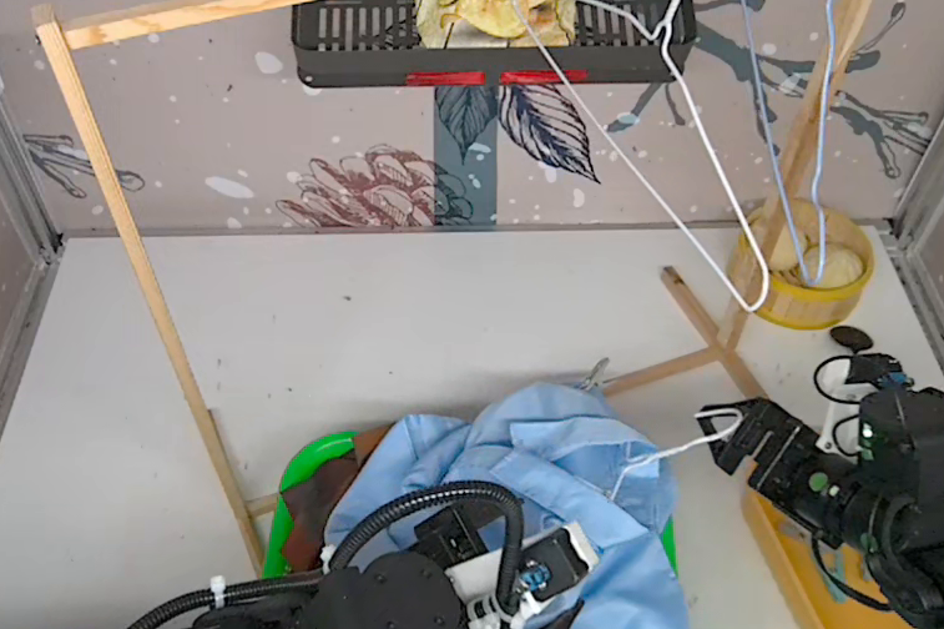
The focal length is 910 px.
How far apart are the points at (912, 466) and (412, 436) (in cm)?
42.2
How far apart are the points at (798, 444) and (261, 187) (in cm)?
78.9
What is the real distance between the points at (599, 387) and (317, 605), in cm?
52.4
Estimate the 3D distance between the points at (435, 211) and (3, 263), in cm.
57.9
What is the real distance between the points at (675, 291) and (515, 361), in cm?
23.3
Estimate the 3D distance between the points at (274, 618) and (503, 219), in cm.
82.4
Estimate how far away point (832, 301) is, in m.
1.100
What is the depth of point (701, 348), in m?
1.111
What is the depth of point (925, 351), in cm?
111.4
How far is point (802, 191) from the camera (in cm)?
87.4
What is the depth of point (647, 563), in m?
0.808
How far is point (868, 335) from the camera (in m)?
1.116
